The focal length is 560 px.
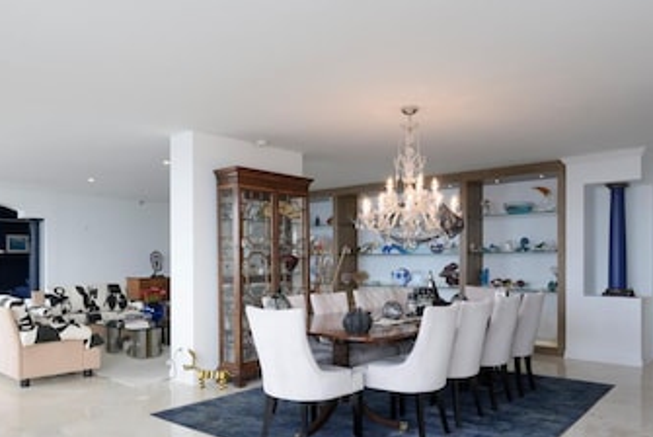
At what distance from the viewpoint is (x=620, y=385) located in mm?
5396

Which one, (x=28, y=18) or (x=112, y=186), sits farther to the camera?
(x=112, y=186)

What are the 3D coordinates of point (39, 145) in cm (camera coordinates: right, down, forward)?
(-317, -78, 624)

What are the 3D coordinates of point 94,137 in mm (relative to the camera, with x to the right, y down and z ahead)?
(-2412, -809, 5888)

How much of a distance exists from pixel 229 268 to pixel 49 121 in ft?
7.01

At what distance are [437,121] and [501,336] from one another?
6.49 ft

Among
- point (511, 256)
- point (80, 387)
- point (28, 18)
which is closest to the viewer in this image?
point (28, 18)

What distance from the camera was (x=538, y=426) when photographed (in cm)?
403

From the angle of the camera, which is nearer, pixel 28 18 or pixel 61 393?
pixel 28 18

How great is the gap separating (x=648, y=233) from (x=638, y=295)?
0.80 m

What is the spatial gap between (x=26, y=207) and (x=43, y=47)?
6949 millimetres

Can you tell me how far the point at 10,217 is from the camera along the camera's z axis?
9382 millimetres

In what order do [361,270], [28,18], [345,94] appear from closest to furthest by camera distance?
1. [28,18]
2. [345,94]
3. [361,270]

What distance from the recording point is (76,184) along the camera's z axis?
30.4ft

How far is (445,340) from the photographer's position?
3.60 meters

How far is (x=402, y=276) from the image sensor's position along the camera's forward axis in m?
8.89

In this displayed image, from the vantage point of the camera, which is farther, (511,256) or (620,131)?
(511,256)

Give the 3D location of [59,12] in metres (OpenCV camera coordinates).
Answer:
(-1.37, -1.03, 2.98)

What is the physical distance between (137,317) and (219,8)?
18.2 feet

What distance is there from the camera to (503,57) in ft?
12.1

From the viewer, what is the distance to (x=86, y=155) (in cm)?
685

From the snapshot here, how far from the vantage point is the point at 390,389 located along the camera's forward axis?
3.62m

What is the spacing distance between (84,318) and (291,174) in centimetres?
357
